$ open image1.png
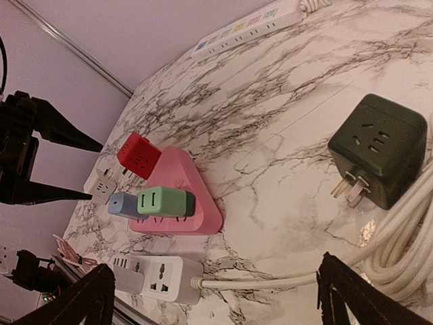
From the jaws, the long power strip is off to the right as seen in the photo.
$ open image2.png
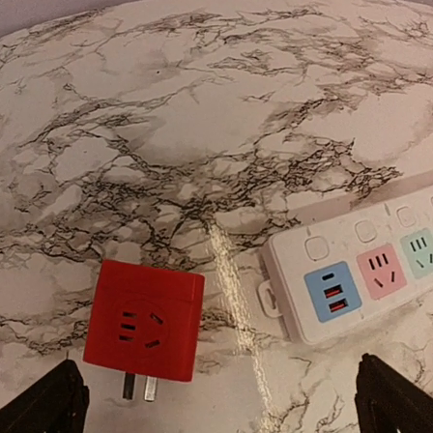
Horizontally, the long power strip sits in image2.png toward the right.
